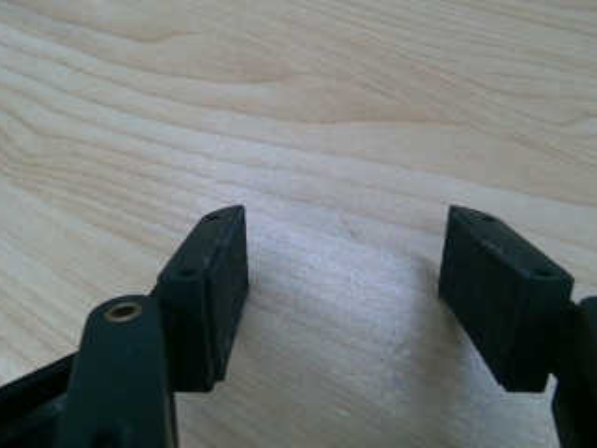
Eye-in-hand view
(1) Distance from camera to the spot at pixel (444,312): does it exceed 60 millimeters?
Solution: yes
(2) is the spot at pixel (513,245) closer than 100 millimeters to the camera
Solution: yes
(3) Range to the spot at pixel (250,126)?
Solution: 138 millimeters
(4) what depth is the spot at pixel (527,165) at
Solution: 127 millimeters
